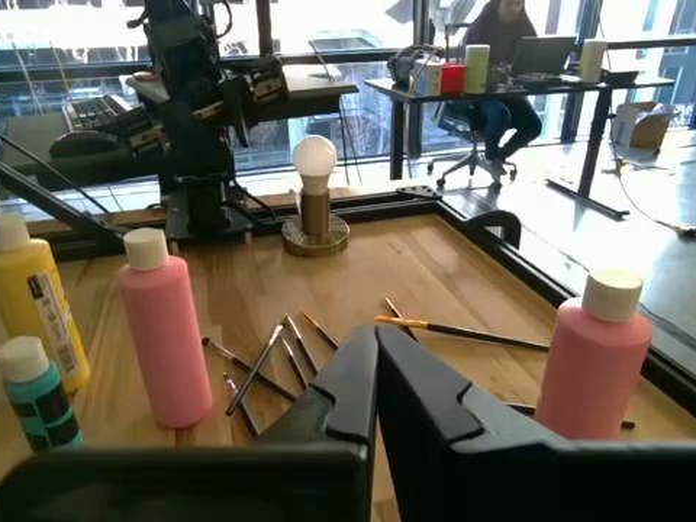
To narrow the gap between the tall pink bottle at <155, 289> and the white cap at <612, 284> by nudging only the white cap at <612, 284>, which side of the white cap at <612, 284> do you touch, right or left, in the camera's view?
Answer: right
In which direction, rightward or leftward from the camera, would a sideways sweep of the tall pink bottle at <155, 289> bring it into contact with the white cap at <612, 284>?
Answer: rightward
